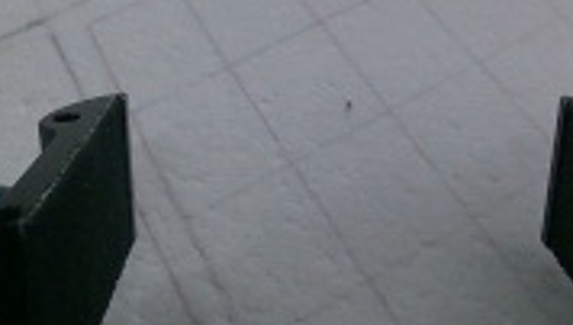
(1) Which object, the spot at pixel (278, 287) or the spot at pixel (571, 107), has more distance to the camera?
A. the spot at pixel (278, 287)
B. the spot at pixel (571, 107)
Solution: A
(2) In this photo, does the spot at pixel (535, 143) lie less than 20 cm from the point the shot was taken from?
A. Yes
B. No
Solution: A
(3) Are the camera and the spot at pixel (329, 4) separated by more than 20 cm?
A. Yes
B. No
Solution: B
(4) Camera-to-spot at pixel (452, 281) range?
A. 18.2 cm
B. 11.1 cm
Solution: B
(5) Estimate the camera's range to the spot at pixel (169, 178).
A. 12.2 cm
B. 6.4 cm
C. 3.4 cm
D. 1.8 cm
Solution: A
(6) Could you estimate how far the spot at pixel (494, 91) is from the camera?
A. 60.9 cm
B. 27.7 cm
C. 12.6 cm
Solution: C
